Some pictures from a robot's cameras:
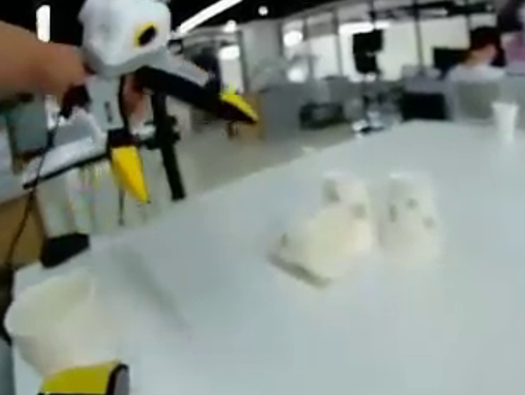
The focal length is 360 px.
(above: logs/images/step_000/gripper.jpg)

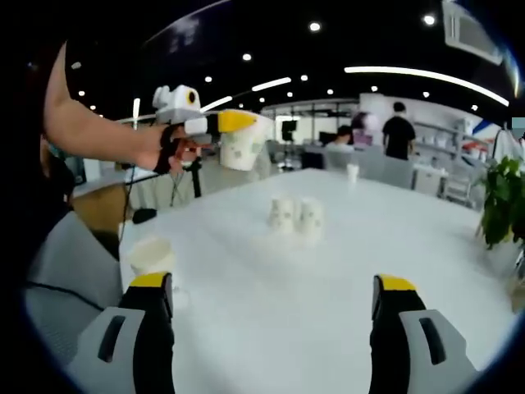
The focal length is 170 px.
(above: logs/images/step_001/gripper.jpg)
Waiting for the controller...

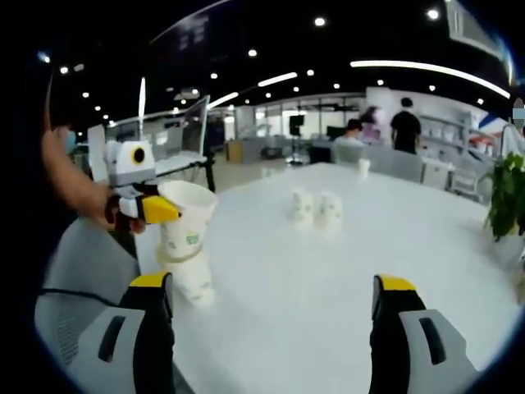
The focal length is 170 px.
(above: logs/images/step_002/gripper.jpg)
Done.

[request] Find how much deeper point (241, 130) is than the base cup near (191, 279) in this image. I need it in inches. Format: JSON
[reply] {"estimate_in": 214.1}
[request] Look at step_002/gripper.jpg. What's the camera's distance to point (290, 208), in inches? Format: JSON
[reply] {"estimate_in": 21.0}
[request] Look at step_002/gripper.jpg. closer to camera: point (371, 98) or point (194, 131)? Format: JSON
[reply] {"estimate": "point (194, 131)"}
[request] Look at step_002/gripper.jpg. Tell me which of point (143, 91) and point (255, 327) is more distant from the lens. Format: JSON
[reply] {"estimate": "point (143, 91)"}
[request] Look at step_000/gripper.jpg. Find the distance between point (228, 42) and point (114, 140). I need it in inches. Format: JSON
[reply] {"estimate_in": 235.6}
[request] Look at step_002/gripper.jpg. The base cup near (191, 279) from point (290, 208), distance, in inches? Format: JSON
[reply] {"estimate_in": 15.2}
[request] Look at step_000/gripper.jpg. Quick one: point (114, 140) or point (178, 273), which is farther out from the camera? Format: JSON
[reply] {"estimate": "point (178, 273)"}
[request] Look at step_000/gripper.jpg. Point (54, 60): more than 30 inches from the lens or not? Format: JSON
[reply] {"estimate": false}
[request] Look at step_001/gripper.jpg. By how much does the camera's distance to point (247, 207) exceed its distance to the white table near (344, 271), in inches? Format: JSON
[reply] {"estimate_in": 11.8}
